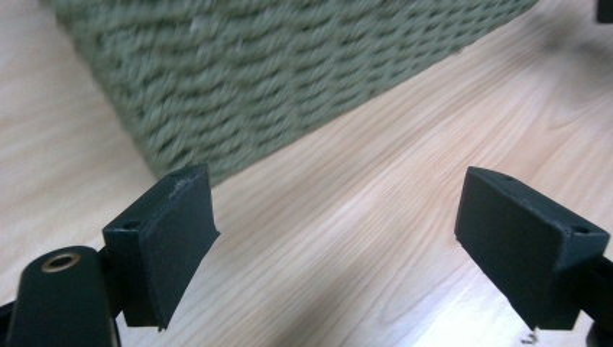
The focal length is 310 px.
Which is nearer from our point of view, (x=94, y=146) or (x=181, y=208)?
(x=181, y=208)

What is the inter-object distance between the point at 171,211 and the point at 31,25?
0.27m

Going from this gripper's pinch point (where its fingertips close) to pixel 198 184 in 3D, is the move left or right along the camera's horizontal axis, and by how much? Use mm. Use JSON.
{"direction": "left", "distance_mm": 39}

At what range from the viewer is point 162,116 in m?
0.12

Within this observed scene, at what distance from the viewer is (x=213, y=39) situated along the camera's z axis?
113 mm

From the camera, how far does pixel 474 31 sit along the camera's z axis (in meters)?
0.25

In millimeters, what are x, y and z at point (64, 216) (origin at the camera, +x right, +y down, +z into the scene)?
(-124, 22, 159)

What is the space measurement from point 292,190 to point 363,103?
0.271ft

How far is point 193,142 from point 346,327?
0.11 meters

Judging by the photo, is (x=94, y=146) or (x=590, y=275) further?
(x=94, y=146)

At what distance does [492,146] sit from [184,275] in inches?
8.00

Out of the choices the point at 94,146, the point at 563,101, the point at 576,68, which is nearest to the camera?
the point at 94,146

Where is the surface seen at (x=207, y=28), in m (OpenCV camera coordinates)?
(-0.035, -0.051, 0.109)

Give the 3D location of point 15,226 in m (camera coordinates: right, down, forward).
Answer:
(-0.144, 0.026, 0.154)

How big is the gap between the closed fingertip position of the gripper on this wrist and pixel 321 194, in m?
0.06

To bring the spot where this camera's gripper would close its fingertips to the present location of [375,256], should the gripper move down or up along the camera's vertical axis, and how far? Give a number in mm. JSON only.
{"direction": "down", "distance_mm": 35}

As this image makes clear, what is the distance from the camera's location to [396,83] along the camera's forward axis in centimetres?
22.6

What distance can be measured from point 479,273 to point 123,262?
0.525 ft

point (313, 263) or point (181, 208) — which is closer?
point (181, 208)

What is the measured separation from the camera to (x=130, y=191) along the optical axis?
0.555ft

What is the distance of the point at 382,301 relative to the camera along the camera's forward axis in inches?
5.82

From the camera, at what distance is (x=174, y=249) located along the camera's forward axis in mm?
74

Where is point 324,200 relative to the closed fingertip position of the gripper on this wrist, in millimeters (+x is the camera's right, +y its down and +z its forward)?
(0, 7, 62)

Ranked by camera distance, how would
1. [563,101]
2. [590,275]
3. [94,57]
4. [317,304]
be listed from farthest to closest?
[563,101], [317,304], [94,57], [590,275]

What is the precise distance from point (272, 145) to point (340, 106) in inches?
2.02

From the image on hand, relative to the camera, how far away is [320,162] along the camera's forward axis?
189 millimetres

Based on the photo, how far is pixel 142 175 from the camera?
0.17 metres
